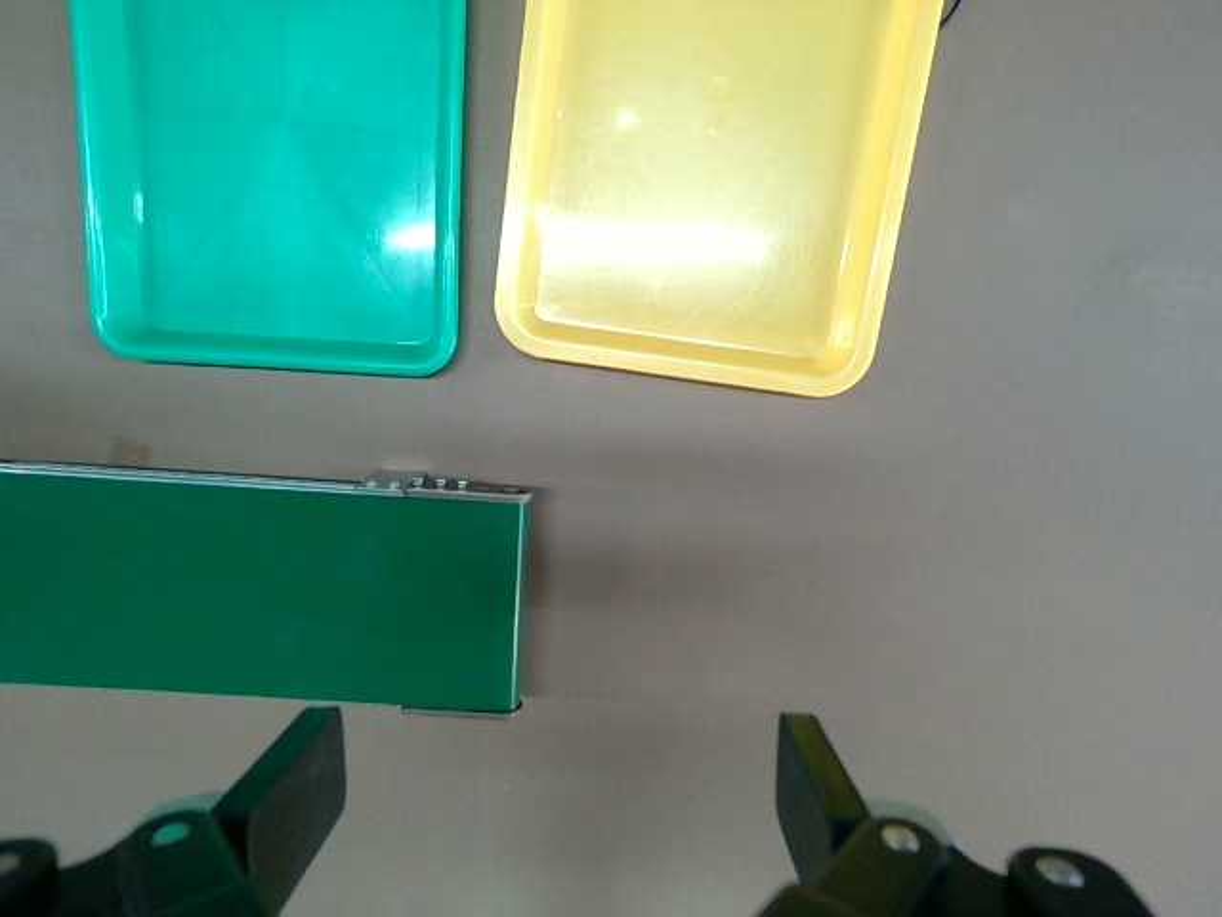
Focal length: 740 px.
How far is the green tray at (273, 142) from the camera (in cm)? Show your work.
Actual span ≈ 25.2 cm
Edge pixels: (83, 188), (459, 188)
Span in pixels = 459 − 83 = 376 px
Distance from the camera = focal length × actual span / span in pixels = 740 × 25.2 / 376 = 49.6 cm
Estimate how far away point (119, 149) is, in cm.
50.0
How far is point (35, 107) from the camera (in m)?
0.503
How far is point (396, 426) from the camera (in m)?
0.546
